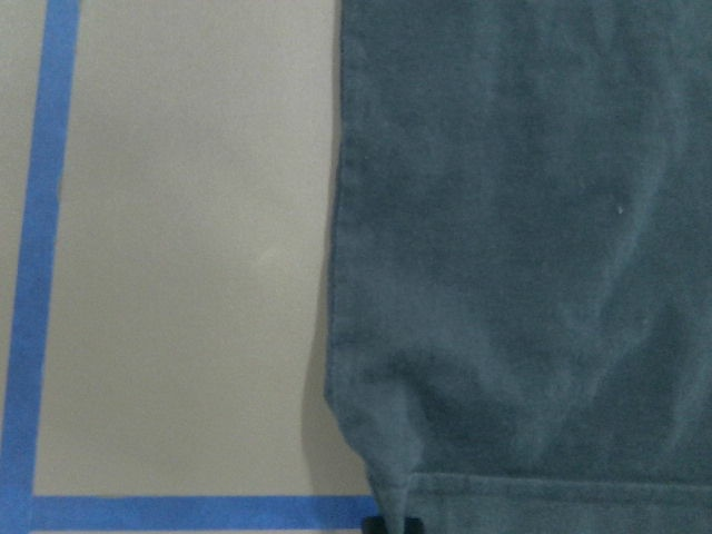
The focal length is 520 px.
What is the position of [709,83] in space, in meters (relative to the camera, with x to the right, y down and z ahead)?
(0.132, -0.070, 0.193)

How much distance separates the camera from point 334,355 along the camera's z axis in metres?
0.163

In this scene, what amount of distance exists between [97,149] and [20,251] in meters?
0.038

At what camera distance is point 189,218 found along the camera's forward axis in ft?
0.526

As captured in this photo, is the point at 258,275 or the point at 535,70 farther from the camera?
the point at 535,70

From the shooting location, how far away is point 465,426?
16.7cm

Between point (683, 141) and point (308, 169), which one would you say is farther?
point (683, 141)

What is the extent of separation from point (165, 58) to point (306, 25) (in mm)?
47

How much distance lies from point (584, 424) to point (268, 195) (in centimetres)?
13.0

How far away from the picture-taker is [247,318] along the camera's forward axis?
0.525ft

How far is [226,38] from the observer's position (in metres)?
0.166

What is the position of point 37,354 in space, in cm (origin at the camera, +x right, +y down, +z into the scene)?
(-9.4, 2.5, 15.2)

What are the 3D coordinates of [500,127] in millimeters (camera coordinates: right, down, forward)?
(50, -50, 180)

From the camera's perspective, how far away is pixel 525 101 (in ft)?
0.599

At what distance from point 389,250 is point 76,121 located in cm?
10.5

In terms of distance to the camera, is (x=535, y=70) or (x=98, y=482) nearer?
(x=98, y=482)

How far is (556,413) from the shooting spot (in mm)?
173

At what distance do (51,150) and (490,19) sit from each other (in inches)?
5.96

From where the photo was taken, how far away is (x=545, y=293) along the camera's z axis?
0.581 ft

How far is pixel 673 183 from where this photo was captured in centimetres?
18.8

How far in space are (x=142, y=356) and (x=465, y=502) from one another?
0.111 metres
